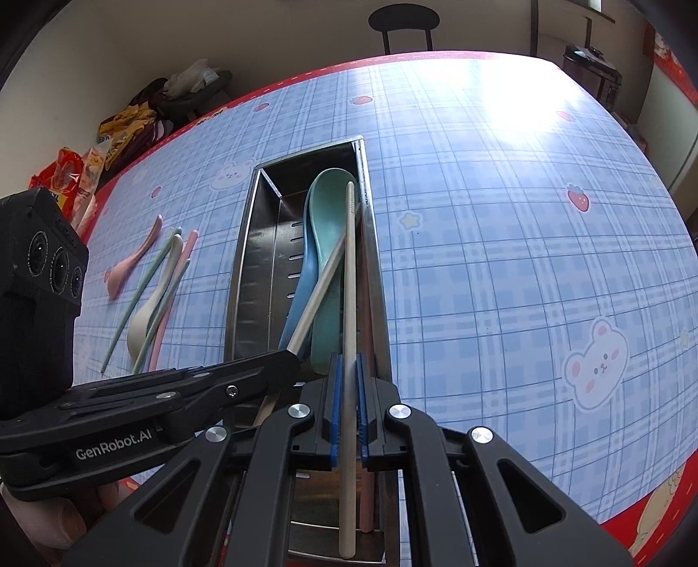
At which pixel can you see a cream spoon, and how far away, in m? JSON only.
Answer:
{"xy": [148, 305], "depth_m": 0.227}

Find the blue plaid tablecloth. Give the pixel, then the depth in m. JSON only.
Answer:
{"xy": [501, 261], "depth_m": 0.162}

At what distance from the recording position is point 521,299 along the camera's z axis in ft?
0.49

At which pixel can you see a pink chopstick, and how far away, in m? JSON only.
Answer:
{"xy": [165, 316], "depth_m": 0.224}

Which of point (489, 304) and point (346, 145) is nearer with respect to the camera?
point (489, 304)

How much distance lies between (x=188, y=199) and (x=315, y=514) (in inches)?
14.40

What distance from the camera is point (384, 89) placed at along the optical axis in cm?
28.1

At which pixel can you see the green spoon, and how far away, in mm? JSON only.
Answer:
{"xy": [327, 209], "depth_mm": 189}

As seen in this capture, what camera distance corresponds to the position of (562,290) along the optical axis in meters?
0.14

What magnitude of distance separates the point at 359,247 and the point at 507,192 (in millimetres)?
136

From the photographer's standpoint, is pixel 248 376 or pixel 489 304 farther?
pixel 489 304

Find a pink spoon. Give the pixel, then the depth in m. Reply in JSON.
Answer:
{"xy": [130, 261], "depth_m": 0.272}

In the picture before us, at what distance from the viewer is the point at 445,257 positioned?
0.573ft

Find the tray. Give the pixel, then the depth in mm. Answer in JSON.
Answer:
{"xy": [244, 261], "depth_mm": 173}

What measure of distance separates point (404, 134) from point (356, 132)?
0.05m

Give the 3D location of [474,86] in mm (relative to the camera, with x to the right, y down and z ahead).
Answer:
(167, -267, 247)

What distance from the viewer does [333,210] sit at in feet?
0.62

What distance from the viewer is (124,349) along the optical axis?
0.23 meters

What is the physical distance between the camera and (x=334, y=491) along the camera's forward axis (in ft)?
0.44

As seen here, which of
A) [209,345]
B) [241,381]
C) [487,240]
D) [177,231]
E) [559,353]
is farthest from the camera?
[177,231]

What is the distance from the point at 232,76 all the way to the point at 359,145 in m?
1.18

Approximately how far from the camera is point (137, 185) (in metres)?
0.40

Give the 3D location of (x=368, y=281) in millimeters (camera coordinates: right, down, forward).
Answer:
(11, -4, 138)
